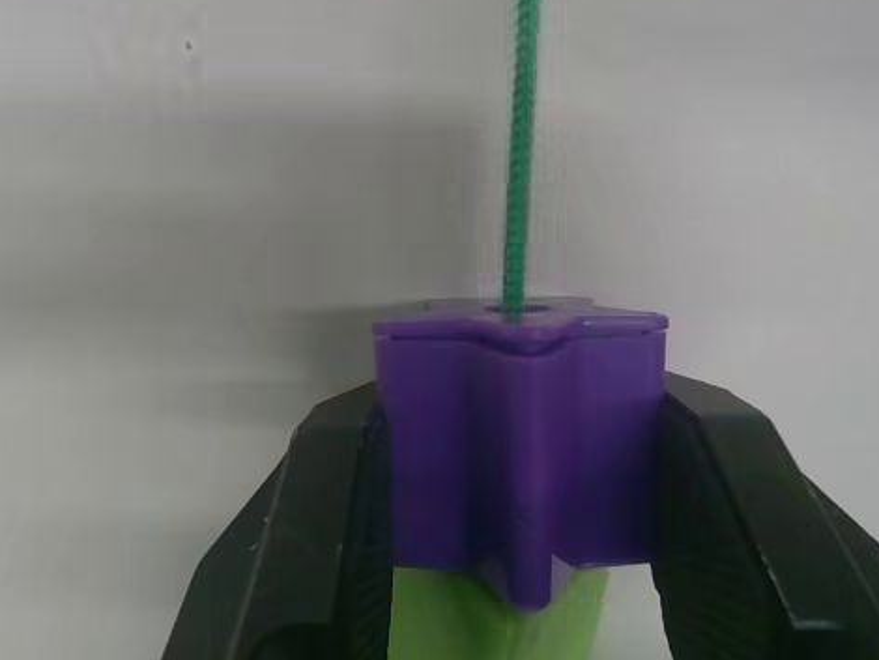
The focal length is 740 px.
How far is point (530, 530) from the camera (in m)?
0.077
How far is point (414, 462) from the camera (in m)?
0.083
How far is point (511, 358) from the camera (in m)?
0.076
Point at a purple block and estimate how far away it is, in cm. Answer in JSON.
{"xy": [524, 416], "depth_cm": 7.5}
